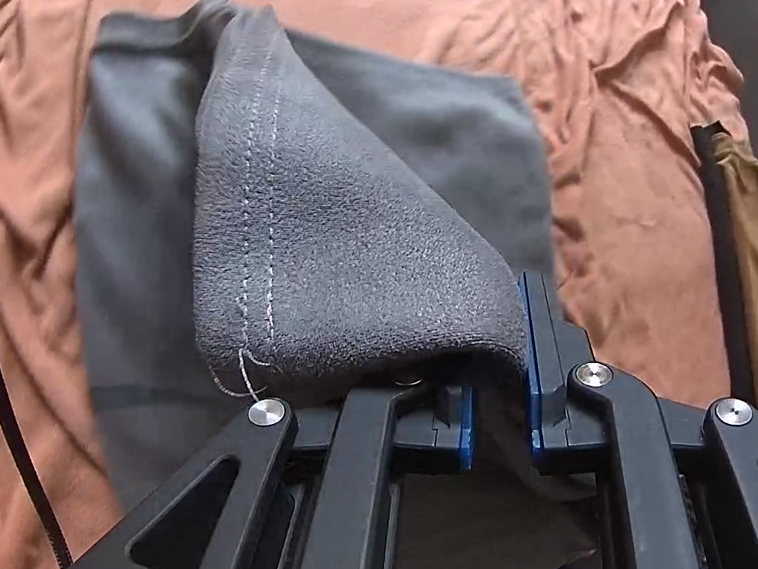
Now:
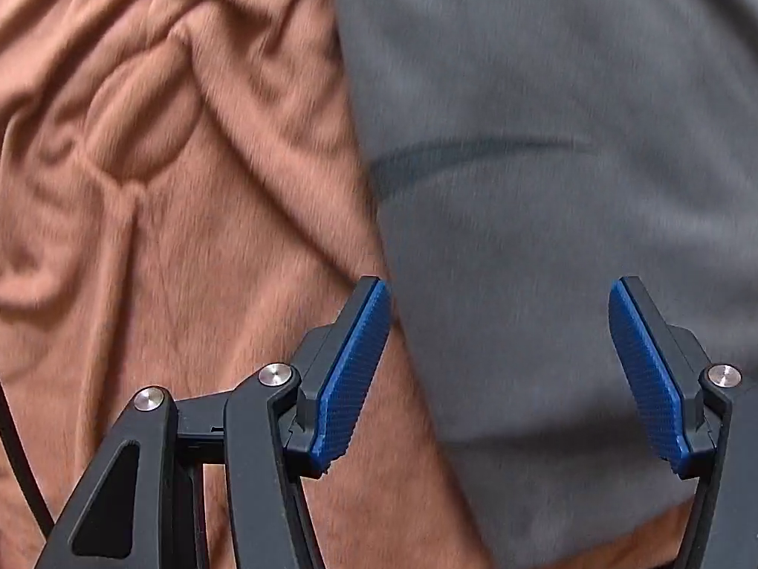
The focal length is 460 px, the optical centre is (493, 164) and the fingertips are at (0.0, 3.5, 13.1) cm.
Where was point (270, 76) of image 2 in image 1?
[36, 294]
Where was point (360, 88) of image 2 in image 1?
[84, 329]
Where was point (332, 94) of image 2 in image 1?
[73, 319]
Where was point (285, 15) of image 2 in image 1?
[47, 248]
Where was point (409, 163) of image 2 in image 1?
[109, 395]
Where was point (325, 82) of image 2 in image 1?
[69, 309]
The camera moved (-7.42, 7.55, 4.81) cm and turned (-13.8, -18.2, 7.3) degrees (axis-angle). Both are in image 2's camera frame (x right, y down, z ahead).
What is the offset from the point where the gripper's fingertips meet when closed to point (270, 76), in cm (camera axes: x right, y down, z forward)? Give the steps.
In image 1: (36, 294)
Lens distortion: too large to triangulate
Estimated depth: about 14.5 cm
Right of the camera: about -7.8 cm
Down from the camera: about -3.1 cm
From the fingertips = (right, down, depth) - fingertips = (-7.8, -3.1, 14.5) - (0.0, 3.5, 13.1) = (-7.8, -6.6, 1.4) cm
Between the fingers? no
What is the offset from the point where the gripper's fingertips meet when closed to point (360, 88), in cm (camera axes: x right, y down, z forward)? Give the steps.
In image 1: (84, 329)
Lens distortion: too large to triangulate
Estimated depth: about 14.1 cm
Right of the camera = (x - centre x) * depth / focal length = (360 - 493) * 14.1 / 460 = -4.1 cm
Down from the camera = (y - centre y) * depth / focal length = (88 - 164) * 14.1 / 460 = -2.3 cm
From the fingertips = (right, down, depth) - fingertips = (-4.1, -2.3, 14.1) - (0.0, 3.5, 13.1) = (-4.1, -5.8, 1.0) cm
Between the fingers? no
